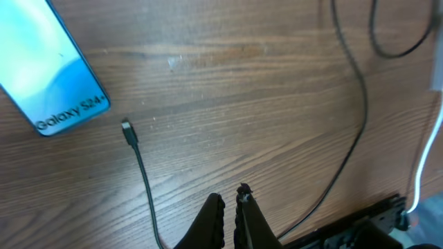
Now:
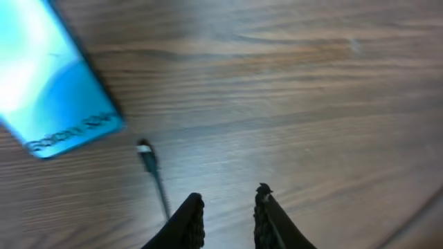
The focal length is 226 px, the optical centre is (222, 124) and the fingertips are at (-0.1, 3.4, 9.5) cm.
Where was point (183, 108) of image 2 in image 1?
[154, 93]
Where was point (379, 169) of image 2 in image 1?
[302, 136]
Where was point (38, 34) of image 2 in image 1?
[49, 39]
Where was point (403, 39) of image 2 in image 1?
[295, 43]
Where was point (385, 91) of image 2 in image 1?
[292, 77]
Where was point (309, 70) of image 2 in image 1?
[238, 63]
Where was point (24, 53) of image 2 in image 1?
[37, 53]
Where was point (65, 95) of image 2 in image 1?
[67, 85]
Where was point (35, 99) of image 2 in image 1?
[45, 88]
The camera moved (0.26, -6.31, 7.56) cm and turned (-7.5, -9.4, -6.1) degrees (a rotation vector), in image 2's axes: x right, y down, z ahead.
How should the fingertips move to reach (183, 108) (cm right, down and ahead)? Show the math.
Match in image 1: (154, 93)
Lens distortion: small
With the camera's turn undone = (154, 93) rotated by (7.5, 9.4, 6.1) degrees = (197, 59)
Shift in y = 59 - 108 = -49 px
Pixels from centre = 59 - 124 = -65 px
Depth = (focal length * move down - pixels from centre * move ahead) / shift = (226 * (-6.31) - (-65) * 7.56) / (-49) = (-1426.06 - (-491.4)) / (-49) = -934.66 / (-49) = 19.1 cm
Right of the camera = (x - centre x) * depth / focal length = (183 - 222) * 19.1 / 226 = -3.3 cm
Down from the camera = (y - centre y) * depth / focal length = (108 - 124) * 19.1 / 226 = -1.4 cm
From the fingertips = (right, down, depth) - fingertips = (-3.3, -1.4, 19.1) - (-0.1, 3.4, 9.5) = (-3.2, -4.8, 9.6) cm
Between the fingers? no
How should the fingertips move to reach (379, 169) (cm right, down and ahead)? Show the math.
Match in image 1: (302, 136)
Lens distortion: small
With the camera's turn undone = (302, 136) rotated by (7.5, 9.4, 6.1) degrees = (346, 117)
Shift in y = 117 - 169 = -52 px
Pixels from centre = 117 - 124 = -7 px
Depth = (focal length * move down - pixels from centre * move ahead) / shift = (226 * (-6.31) - (-7) * 7.56) / (-52) = (-1426.06 - (-52.92)) / (-52) = -1373.14 / (-52) = 26.4 cm
Right of the camera ≈ 18.6 cm
Down from the camera ≈ 5.3 cm
From the fingertips = (right, down, depth) - fingertips = (18.6, 5.3, 26.4) - (-0.1, 3.4, 9.5) = (18.7, 1.9, 16.9) cm
Between the fingers? no
